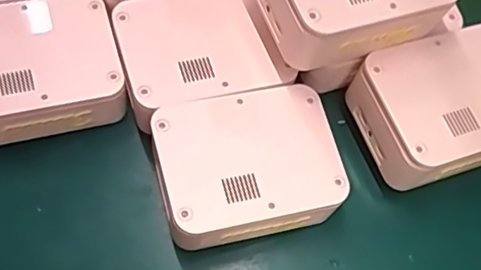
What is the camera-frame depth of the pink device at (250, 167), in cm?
41.9
